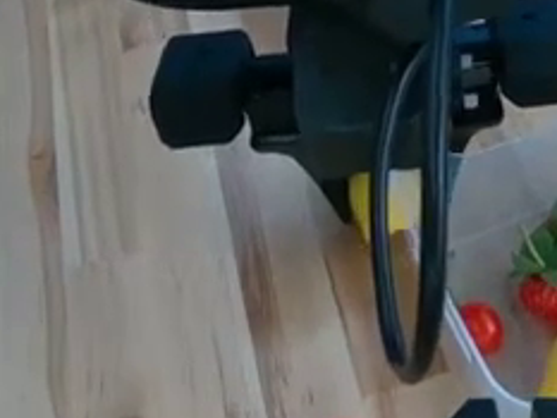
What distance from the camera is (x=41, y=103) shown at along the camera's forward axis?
51.8cm

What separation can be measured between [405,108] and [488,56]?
0.234 ft

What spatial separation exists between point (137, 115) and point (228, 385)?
192 millimetres

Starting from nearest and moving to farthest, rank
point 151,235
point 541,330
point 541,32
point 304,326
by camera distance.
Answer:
point 541,32
point 541,330
point 304,326
point 151,235

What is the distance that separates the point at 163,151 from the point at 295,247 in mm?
107

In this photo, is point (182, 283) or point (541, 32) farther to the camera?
point (182, 283)

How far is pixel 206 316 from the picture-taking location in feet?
1.318

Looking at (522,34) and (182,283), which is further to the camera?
(182,283)

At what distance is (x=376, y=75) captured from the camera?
0.251 metres

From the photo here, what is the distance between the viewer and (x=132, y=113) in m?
0.498

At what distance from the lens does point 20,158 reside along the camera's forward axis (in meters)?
0.493

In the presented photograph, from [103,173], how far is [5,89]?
0.335 feet

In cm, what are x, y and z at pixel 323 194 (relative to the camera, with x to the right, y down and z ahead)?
(2.7, -0.7, 43.2)

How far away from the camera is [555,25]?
28.5 cm

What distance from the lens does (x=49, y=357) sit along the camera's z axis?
1.333ft

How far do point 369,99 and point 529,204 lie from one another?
185mm

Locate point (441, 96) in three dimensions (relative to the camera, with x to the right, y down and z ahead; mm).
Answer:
(46, -32, 217)

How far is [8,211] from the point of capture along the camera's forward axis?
18.47 inches

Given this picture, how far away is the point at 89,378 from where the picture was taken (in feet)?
1.292

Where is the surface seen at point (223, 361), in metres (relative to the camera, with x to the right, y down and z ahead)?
(-0.025, 0.074, 0.385)

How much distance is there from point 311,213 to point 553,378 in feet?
0.545

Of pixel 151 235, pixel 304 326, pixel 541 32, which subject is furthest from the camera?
pixel 151 235
